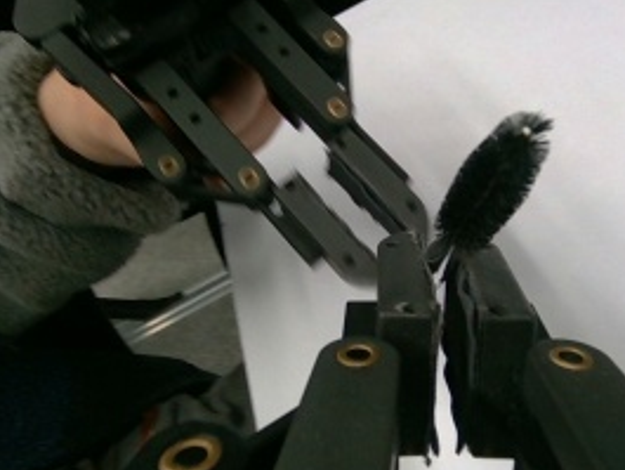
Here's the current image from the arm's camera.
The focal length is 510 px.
Tell me which of the surface at column 416, row 350 and the surface at column 255, row 305 is more distant from the lens.
the surface at column 255, row 305
In three-dimensional space, how far apart are the surface at column 10, row 253 and the surface at column 255, row 305?
around 13 cm
Compare the surface at column 140, row 123 with the surface at column 10, row 253: which one is closer to the camera?
the surface at column 140, row 123
Depth comparison between the surface at column 505, row 244 and the surface at column 484, row 17: which is farther?
the surface at column 484, row 17
In this picture, how far from the camera is the surface at column 472, row 284?
around 8 cm
